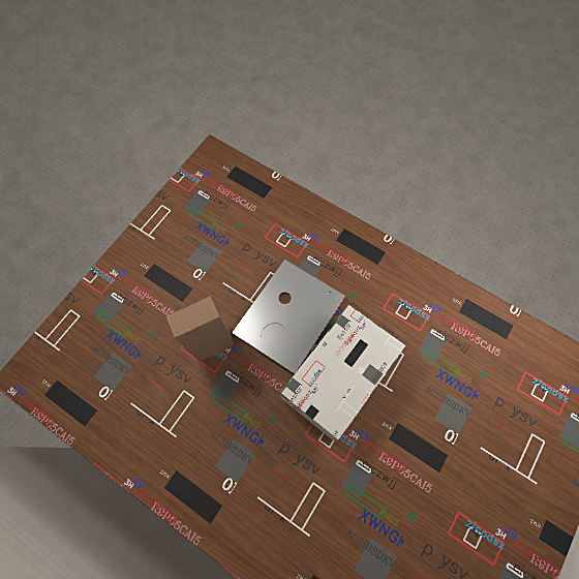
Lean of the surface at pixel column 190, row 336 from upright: 1°
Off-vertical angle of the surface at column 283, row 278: 90°
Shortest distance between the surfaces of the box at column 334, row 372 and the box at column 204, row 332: 12.1cm
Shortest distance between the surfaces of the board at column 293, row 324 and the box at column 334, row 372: 0.6cm
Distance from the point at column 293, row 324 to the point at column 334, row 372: 13.1cm
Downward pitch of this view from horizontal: 70°
